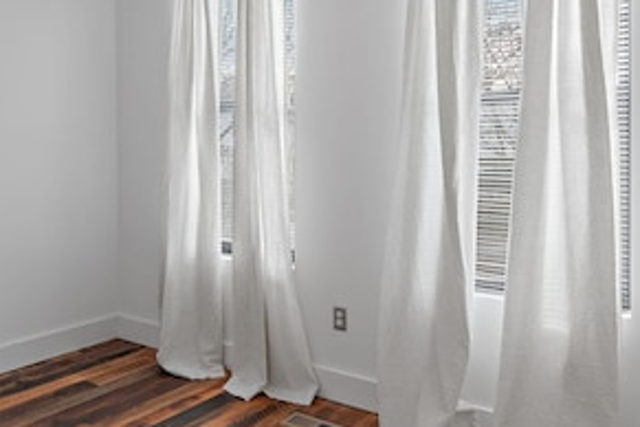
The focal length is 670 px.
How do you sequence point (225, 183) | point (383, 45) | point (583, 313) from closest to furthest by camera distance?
point (583, 313) < point (383, 45) < point (225, 183)

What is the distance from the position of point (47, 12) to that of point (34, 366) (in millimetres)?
1993

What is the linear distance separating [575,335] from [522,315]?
0.18m

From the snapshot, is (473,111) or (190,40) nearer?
(473,111)

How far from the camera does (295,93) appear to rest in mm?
3263

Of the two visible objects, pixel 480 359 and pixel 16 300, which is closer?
pixel 480 359

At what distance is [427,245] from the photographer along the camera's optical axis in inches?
112

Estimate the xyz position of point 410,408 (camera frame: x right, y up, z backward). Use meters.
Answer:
(0.35, -0.79, -2.89)

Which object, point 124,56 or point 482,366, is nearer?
point 482,366

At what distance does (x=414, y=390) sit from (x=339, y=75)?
142cm

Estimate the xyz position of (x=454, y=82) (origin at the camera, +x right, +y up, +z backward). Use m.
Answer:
(0.52, 0.53, -2.73)

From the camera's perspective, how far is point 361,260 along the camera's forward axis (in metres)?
3.17

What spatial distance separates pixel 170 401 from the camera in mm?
3247

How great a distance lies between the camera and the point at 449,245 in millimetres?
2773

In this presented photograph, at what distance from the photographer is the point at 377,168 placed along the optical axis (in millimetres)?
3077

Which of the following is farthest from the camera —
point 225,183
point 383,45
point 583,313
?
point 225,183

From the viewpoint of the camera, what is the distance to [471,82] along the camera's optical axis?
8.98 ft

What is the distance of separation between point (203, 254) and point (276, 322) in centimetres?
58

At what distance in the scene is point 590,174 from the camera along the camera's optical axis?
2474 mm

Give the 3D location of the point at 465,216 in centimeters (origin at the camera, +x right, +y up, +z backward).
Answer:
(56, 0, -281)

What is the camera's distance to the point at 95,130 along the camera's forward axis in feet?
12.8

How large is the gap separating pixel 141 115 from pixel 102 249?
87 cm

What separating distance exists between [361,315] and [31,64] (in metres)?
2.22
